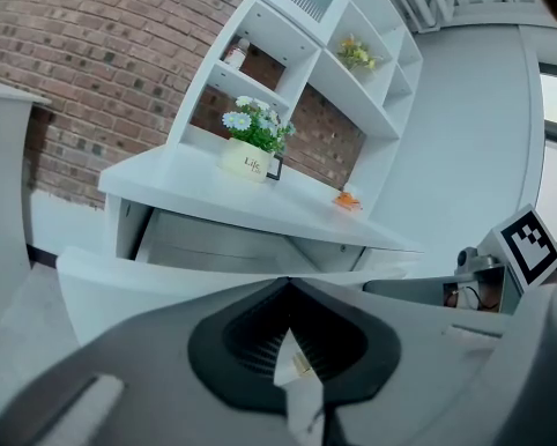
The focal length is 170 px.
**Question:** Compute the norm of the vector from the point at 272,76 to the point at 231,160. Answer in centimeters.
**Answer:** 60.6

**Question:** How far away from the viewer does the point at 231,121 sit in centimeters?
**Answer:** 30.9

**Question:** For the log: distance between the point at 235,95 and the point at 355,269 in centimeters?
**Answer:** 67.2

**Question:** Quick one: depth of the point at 231,160 in centimeters?
**Answer:** 36.3

**Question:** Which has the larger distance to the camera, the point at 212,180 or the point at 272,76?
**Answer:** point at 272,76

**Question:** When you look at this picture and think about how far things are from the camera, which would you say is nearer, the point at 355,269 or the point at 235,95?
**Answer:** point at 355,269

**Question:** Distance, the point at 231,121 to the point at 212,180 in centimeters?
**Answer:** 16.4

**Question:** The point at 139,198 is less than 8 cm from camera, true?
**Answer:** no

